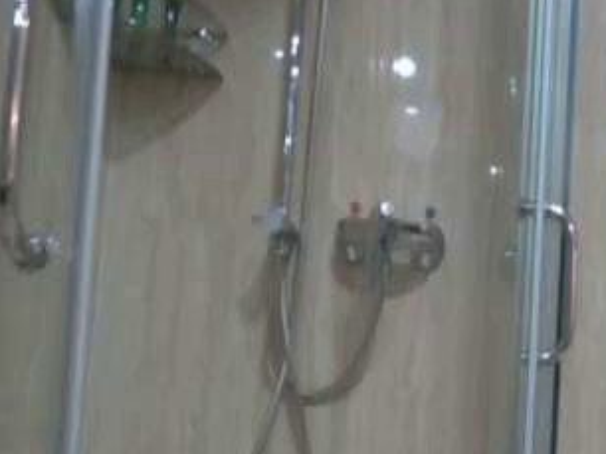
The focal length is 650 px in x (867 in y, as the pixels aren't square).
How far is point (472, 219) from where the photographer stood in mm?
1195

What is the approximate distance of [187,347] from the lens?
1259 millimetres

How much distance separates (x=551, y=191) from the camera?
793 mm

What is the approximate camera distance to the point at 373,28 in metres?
1.291

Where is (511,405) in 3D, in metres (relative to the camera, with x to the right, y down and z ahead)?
(0.261, 0.165, 0.764)

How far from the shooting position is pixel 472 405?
3.730 feet

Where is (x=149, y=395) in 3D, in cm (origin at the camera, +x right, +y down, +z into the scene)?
(-27.9, 23.8, 125.8)

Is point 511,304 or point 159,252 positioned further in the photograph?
point 159,252

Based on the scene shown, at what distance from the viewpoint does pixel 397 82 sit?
4.155ft

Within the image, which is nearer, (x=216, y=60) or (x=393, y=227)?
(x=393, y=227)

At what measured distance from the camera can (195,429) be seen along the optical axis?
1231 millimetres

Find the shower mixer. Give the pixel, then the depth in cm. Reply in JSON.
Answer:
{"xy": [387, 242], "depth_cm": 117.9}

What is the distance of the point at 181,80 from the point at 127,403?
47.4cm

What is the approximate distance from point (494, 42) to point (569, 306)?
0.585 meters

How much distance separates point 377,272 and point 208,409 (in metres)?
0.367

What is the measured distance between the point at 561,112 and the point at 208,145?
0.723m

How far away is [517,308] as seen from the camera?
781 millimetres

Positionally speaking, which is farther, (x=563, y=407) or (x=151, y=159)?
(x=151, y=159)
